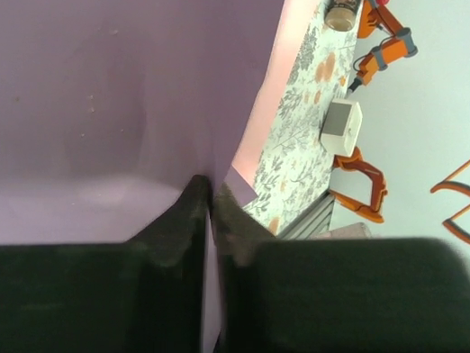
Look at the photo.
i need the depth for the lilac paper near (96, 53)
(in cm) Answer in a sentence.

The distance from the camera to the lilac paper near (96, 53) is 20.3 centimetres.

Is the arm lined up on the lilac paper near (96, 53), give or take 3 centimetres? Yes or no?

no

